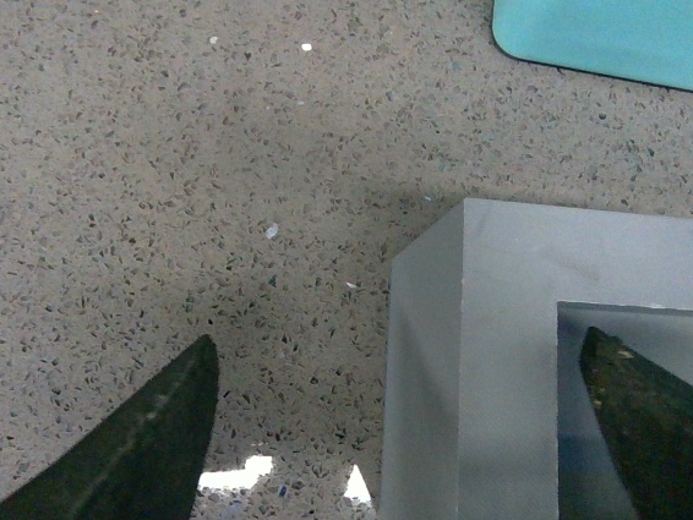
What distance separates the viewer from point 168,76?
0.180 m

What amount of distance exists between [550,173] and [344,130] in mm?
81

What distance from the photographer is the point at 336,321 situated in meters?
0.170

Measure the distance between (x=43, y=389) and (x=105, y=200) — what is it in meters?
0.066

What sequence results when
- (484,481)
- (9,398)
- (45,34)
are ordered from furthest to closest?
(45,34), (9,398), (484,481)

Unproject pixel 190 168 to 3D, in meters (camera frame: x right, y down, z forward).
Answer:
(-0.056, -0.033, 0.174)

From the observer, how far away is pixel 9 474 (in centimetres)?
15.2

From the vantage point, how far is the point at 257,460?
16.0 cm

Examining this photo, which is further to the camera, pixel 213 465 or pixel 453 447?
pixel 213 465

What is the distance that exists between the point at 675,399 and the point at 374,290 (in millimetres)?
106

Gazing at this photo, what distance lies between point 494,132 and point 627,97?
0.197 ft

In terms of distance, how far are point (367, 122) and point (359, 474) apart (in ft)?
0.411

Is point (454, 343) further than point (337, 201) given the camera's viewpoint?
No

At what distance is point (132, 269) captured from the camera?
0.166 metres

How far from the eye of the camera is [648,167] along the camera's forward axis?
19.3 cm

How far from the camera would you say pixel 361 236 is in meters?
0.176

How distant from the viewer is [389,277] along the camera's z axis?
0.174m

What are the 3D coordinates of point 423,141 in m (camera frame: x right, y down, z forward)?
(0.029, -0.045, 0.185)

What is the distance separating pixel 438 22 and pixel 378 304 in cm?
11.6

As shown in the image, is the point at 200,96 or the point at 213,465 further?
the point at 200,96

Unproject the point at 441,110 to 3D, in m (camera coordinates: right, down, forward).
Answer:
(0.037, -0.058, 0.188)

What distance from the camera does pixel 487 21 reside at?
0.648 feet

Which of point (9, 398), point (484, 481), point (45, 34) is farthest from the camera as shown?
point (45, 34)
